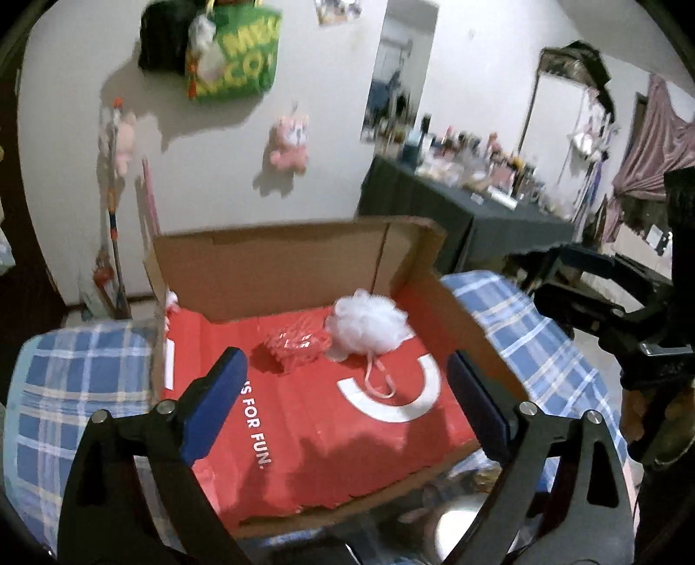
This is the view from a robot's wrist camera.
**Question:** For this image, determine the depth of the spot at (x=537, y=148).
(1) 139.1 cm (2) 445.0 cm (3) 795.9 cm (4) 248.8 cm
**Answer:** 1

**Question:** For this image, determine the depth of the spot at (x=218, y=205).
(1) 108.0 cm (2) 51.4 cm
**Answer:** 1

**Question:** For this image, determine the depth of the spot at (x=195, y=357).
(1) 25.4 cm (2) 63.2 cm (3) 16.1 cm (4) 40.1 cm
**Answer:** 1

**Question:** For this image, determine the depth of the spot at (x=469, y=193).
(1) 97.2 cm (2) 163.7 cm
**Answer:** 1

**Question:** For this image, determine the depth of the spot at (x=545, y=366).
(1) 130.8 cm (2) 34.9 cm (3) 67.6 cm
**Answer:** 2

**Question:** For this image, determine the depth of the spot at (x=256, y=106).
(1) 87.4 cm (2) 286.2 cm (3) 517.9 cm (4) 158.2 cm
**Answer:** 1

